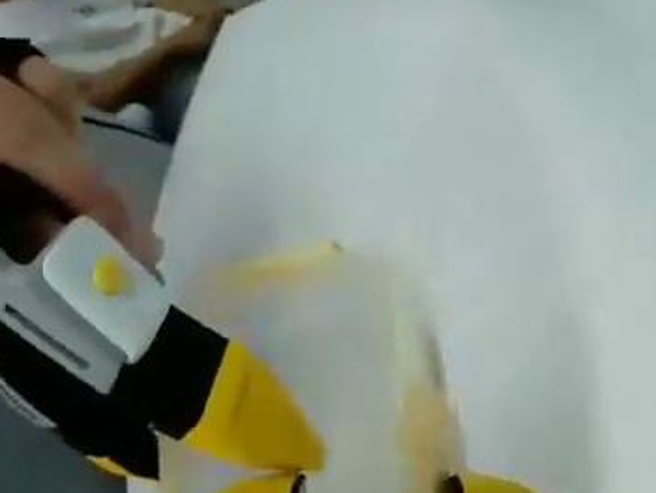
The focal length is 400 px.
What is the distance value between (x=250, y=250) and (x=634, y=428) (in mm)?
261

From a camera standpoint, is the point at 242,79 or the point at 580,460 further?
the point at 242,79

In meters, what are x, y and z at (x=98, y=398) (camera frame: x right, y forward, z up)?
(-0.097, 0.137, -0.059)

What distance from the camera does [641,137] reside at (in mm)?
193

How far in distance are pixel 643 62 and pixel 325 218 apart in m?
0.281

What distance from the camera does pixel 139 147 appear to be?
1.231 feet

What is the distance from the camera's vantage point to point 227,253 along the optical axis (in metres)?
0.286

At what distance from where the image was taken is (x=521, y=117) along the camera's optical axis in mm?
235

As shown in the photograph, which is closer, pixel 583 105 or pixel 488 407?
pixel 488 407

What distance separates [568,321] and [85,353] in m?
0.201

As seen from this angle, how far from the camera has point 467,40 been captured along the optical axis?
0.290m

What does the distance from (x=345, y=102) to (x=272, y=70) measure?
120 mm

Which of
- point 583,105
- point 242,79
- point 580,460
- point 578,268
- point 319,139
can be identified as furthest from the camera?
point 242,79

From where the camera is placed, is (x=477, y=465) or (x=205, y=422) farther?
(x=477, y=465)

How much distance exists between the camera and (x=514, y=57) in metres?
0.263

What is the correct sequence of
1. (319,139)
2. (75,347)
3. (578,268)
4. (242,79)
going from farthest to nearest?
(242,79) → (319,139) → (578,268) → (75,347)

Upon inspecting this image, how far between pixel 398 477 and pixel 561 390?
0.093m

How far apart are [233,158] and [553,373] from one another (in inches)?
11.46

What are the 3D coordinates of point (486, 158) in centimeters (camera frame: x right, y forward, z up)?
(9.8, 23.2, 5.7)

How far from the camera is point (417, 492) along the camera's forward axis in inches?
6.54

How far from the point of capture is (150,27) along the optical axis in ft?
2.549

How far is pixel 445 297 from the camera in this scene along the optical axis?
0.674ft

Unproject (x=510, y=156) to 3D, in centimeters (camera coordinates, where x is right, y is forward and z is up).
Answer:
(11.2, 22.6, 5.9)
